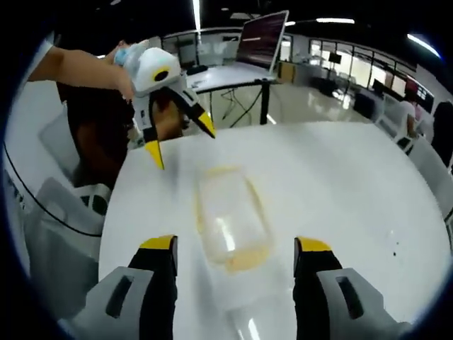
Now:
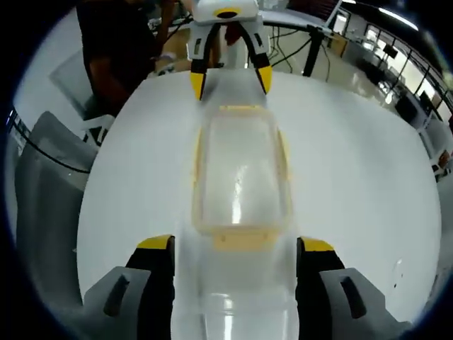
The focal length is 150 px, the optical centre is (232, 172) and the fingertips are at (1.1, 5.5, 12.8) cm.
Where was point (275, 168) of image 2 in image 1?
[254, 207]
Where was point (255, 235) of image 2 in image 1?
[255, 250]
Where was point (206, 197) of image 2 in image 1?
[212, 238]
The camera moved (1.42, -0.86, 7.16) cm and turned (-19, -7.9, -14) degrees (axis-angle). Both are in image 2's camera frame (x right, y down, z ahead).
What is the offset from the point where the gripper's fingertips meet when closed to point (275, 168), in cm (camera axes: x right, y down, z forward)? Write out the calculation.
Match in image 1: (254, 207)
Lens distortion: small
With the camera's turn undone = (254, 207) rotated by (19, 7.9, 14) degrees = (272, 164)
Disparity in y = 164 - 168 = -4 px, too small to triangulate
Depth ≈ 18.2 cm
Right of the camera = (x - centre x) · depth / focal length = (275 - 232) · 18.2 / 150 = 5.2 cm
Down from the camera = (y - centre y) · depth / focal length = (168 - 172) · 18.2 / 150 = -0.5 cm
From the fingertips = (right, down, depth) - fingertips = (5.2, -0.5, 18.2) - (1.1, 5.5, 12.8) = (4.1, -6.0, 5.4) cm
If I closed now, would that point be between the fingertips? no
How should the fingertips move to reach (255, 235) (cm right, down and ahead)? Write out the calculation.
Match in image 1: (255, 250)
Lens distortion: too large to triangulate
Depth ≈ 14.8 cm
Right of the camera ≈ 2.5 cm
Down from the camera ≈ 6.7 cm
From the fingertips = (right, down, depth) - fingertips = (2.5, 6.7, 14.8) - (1.1, 5.5, 12.8) = (1.4, 1.2, 2.0) cm
If I closed now, would that point be between the fingertips? no
